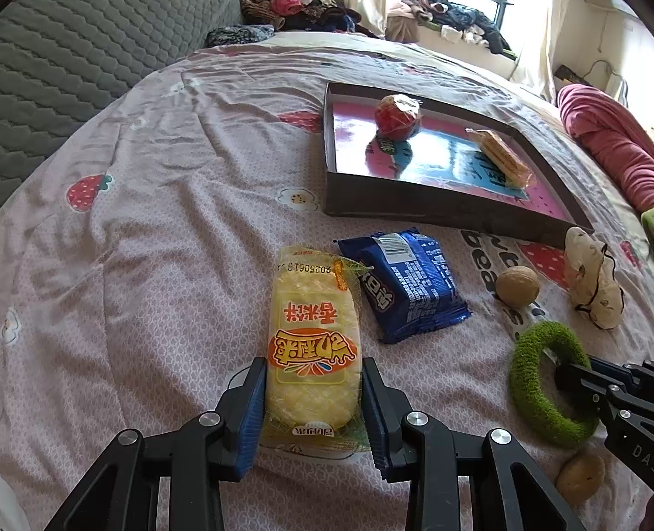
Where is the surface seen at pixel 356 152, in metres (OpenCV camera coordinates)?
(0.029, -0.112, 0.263)

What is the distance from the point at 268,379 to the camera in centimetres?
10.4

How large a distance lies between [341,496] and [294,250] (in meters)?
0.121

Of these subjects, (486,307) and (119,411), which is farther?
(486,307)

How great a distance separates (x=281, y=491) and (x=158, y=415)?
0.068 metres

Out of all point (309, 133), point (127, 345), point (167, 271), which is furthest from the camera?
point (309, 133)

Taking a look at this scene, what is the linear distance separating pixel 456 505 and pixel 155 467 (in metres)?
0.079

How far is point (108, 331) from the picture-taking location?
0.124m

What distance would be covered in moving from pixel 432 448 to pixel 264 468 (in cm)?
7.6

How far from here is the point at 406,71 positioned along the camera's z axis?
1.737 feet

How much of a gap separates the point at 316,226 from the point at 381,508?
0.175 m

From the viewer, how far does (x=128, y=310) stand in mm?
133

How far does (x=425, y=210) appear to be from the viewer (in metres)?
0.209

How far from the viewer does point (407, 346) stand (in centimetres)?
14.5

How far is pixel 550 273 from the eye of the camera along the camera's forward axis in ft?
0.651

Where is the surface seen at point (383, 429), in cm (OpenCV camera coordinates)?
(1.8, 4.9, 7.4)

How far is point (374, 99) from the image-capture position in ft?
1.121

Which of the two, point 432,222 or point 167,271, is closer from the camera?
point 167,271

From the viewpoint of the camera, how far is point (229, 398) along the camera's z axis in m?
0.088

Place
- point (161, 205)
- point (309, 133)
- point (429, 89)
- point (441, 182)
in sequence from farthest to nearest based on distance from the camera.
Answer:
point (429, 89) → point (309, 133) → point (441, 182) → point (161, 205)

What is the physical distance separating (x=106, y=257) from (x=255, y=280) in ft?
0.380

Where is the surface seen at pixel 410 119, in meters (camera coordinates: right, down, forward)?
(0.084, -0.148, 0.248)

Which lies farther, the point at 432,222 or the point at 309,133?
the point at 309,133
